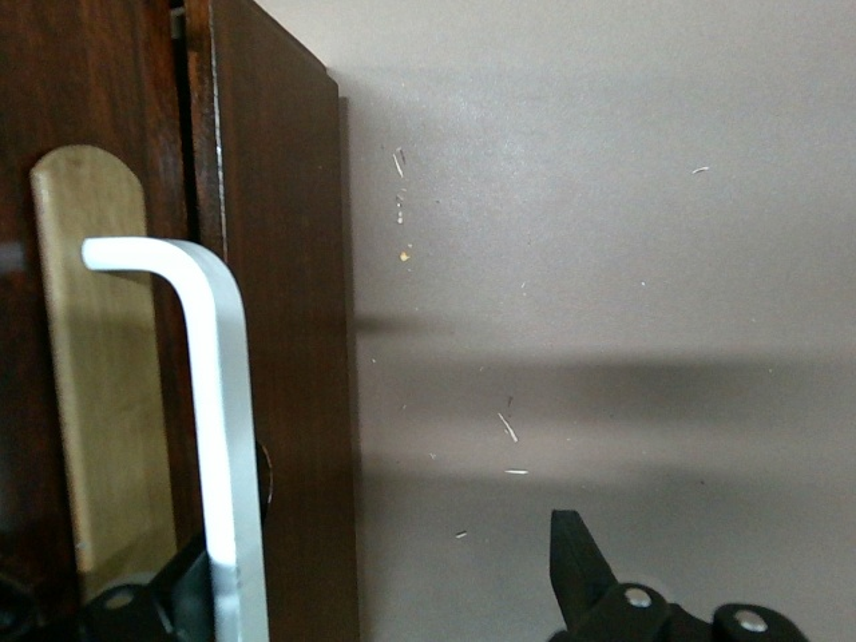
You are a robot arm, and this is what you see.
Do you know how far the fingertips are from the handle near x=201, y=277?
Estimated at 9.7 cm.

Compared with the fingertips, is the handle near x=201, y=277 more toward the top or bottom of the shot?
The handle near x=201, y=277 is nearer the top of the shot than the fingertips.

